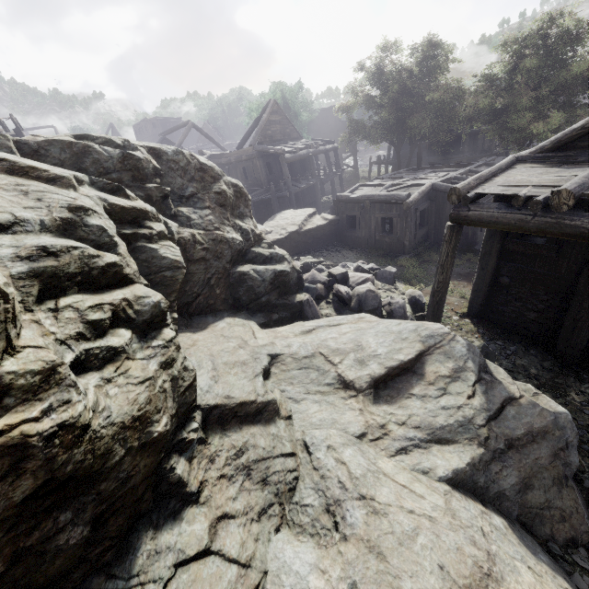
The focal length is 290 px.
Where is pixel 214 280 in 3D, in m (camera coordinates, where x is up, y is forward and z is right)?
(0.37, 7.63, -2.06)

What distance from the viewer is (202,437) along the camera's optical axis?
13.8 ft

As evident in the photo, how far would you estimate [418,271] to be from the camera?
13.2m

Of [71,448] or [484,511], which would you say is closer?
[71,448]

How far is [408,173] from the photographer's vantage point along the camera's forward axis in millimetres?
20016

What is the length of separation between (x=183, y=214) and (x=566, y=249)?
957cm

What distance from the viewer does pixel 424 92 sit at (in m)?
24.4

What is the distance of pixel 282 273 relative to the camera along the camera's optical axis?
919 centimetres

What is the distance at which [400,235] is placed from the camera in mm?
15031

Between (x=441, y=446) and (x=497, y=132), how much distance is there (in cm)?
2406

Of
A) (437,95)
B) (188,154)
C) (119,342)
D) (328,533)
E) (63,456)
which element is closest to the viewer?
(63,456)

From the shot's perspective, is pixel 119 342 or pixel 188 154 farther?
pixel 188 154

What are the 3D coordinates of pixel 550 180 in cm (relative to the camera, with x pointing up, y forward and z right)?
(242, 628, 546)

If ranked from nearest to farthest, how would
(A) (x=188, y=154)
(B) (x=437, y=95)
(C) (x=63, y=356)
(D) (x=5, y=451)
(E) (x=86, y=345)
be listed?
(D) (x=5, y=451) → (C) (x=63, y=356) → (E) (x=86, y=345) → (A) (x=188, y=154) → (B) (x=437, y=95)

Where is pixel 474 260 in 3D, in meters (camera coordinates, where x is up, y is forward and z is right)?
(1.58, 13.86, 8.47)

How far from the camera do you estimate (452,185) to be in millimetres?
14688

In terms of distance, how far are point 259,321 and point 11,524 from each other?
656 cm

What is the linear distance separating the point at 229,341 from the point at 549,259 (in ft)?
27.9

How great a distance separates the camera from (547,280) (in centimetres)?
794

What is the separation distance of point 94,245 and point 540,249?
9948 mm

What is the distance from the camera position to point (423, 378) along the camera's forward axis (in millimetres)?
5992

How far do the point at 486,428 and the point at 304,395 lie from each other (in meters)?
3.30

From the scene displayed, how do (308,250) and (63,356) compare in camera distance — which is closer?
(63,356)
